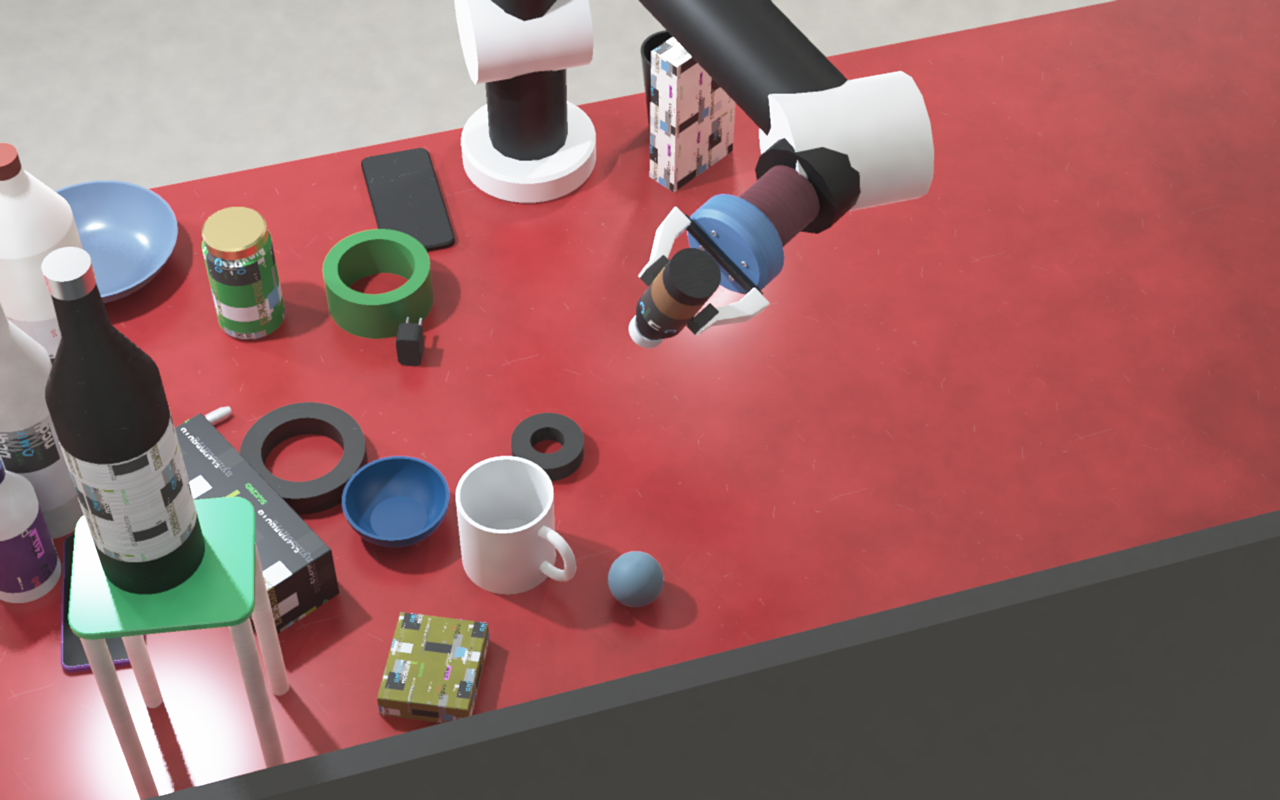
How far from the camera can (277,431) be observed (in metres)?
1.831

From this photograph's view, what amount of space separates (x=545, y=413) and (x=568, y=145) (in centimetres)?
35.6

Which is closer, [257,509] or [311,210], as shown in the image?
[257,509]

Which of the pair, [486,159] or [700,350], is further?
[486,159]

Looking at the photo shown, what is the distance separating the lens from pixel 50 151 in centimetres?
346.3

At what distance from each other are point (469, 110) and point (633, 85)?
30.3cm

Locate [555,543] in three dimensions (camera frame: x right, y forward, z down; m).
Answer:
(-0.072, 1.678, 0.122)

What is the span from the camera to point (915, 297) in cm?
197.4

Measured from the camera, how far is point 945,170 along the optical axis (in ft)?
6.879

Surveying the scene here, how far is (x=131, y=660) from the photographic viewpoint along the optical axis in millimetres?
1603

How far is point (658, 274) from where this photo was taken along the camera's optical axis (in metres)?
1.526

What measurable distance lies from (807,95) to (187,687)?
71.9 cm

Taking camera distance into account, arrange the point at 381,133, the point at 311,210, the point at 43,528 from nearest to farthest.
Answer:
the point at 43,528
the point at 311,210
the point at 381,133

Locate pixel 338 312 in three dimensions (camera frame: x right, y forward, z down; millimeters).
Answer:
(-294, 1925, -85)

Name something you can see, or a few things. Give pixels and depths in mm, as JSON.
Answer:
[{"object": "mug", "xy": [509, 507], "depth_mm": 1771}, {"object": "box", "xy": [433, 668], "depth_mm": 1652}]

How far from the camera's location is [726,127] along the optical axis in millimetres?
2077

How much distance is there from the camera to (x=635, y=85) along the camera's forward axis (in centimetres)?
359.0

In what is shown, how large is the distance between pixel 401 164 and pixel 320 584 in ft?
1.832
